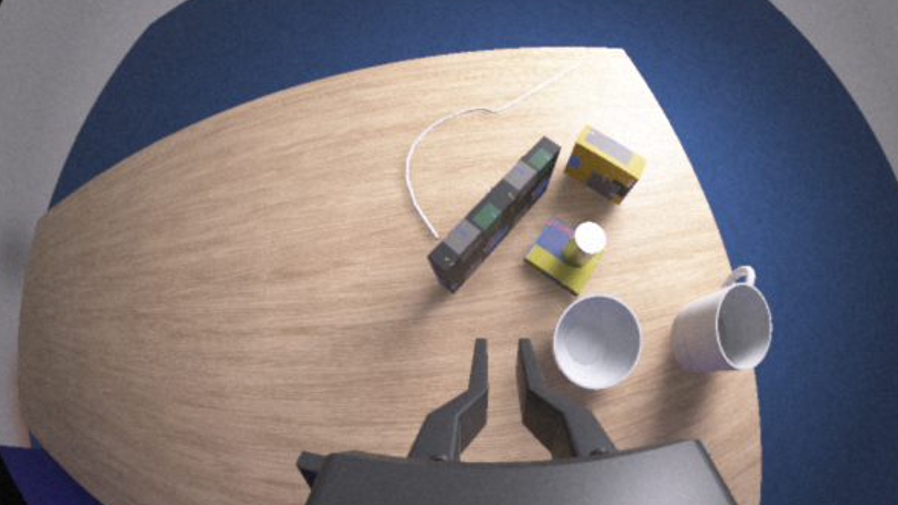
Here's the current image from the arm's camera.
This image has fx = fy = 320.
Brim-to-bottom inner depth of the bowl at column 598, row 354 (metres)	0.035 metres
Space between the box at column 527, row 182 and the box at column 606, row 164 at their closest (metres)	0.034 metres
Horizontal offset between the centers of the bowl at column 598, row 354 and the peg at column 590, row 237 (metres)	0.088 metres
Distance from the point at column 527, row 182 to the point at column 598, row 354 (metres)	0.177 metres
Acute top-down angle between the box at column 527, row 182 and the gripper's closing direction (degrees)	50 deg
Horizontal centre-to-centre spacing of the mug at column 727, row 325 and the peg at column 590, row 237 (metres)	0.173 metres
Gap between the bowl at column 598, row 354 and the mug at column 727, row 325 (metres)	0.055 metres
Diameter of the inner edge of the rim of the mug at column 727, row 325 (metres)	0.077 metres
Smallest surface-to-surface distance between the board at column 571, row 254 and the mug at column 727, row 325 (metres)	0.110 metres
